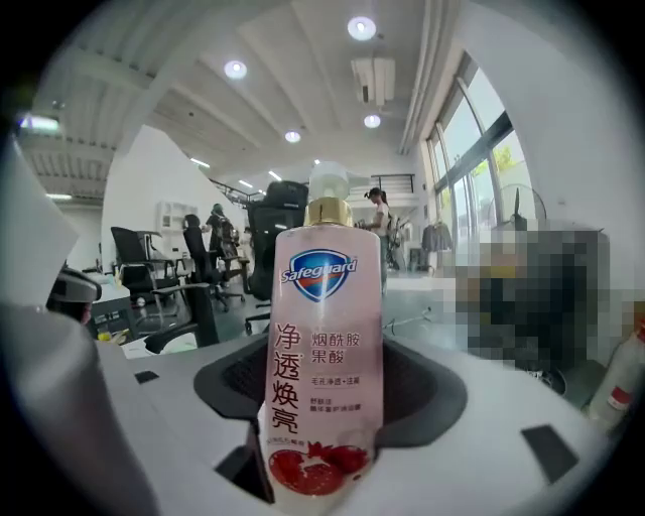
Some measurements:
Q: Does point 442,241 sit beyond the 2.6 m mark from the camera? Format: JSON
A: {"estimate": true}
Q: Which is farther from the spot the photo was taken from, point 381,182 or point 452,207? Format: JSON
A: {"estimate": "point 381,182"}
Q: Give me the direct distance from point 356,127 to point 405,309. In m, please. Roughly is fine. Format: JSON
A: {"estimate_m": 7.2}
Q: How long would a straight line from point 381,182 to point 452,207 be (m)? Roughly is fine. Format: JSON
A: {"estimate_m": 3.3}
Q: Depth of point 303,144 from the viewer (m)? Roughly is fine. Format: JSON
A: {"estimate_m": 6.0}
